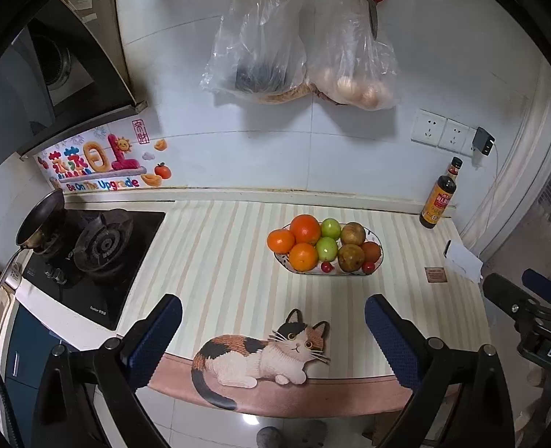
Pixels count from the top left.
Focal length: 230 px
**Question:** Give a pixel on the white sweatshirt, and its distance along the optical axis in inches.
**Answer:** not in the image

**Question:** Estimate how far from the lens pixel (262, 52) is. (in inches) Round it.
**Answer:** 11

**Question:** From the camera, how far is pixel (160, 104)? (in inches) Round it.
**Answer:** 18

